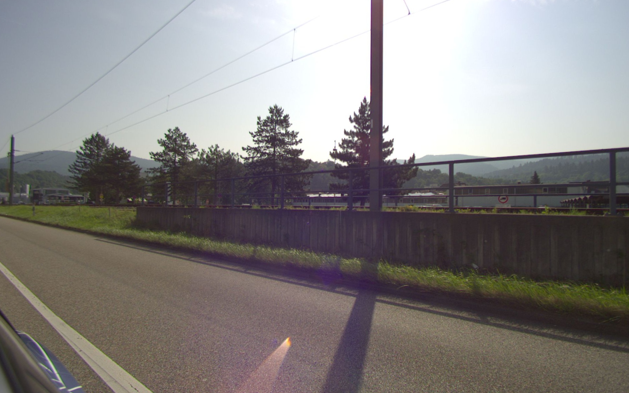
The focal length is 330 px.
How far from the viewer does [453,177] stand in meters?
6.46

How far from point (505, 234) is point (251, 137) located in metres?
33.3

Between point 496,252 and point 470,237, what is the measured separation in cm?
48

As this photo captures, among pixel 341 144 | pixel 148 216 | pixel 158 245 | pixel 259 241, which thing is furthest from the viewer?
pixel 341 144

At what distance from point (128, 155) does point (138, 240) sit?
64.0 meters

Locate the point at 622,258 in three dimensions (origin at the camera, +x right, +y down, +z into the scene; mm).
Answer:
(4407, 859, 4795)

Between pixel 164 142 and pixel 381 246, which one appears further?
pixel 164 142

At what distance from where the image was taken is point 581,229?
512 centimetres

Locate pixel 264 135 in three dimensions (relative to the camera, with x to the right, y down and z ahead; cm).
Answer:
(-569, -672, 3739)

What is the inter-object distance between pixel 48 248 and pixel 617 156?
1485 centimetres

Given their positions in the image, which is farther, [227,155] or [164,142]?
[164,142]

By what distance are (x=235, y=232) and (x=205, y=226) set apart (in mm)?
1782

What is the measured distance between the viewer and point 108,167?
6664 centimetres

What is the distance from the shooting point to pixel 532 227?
550cm

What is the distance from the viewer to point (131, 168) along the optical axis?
67.0m

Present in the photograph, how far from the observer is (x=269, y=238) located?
951cm

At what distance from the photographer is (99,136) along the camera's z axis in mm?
75090

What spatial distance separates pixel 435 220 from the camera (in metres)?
6.50

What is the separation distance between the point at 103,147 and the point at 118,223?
72358mm

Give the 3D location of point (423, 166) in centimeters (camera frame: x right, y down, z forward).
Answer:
(224, -61, 686)

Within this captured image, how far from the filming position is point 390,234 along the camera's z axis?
7111mm

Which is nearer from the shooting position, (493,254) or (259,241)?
(493,254)

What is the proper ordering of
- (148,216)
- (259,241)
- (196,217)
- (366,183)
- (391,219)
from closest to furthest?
(391,219)
(259,241)
(196,217)
(148,216)
(366,183)
